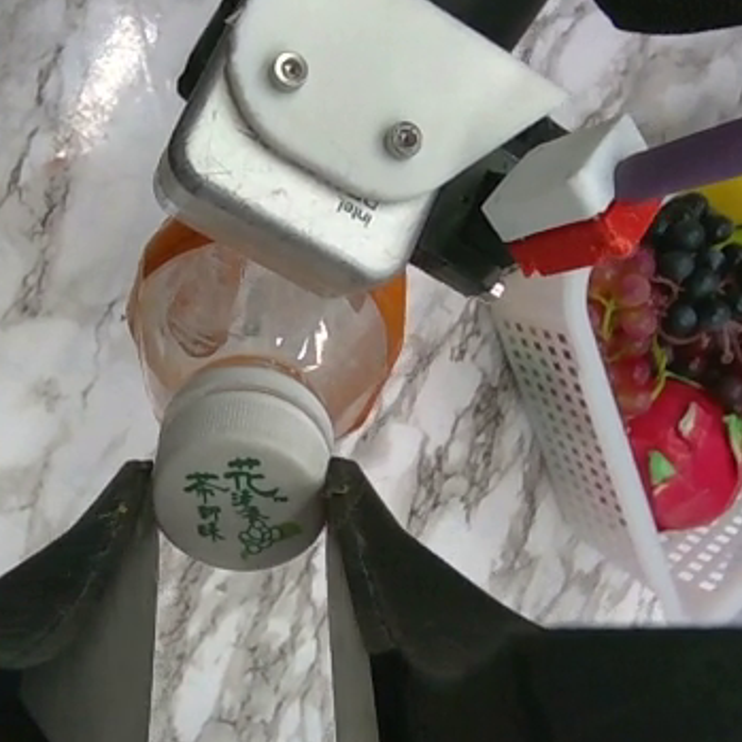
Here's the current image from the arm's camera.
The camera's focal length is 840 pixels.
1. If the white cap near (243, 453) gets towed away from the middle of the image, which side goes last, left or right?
right
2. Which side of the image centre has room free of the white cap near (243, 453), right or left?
right
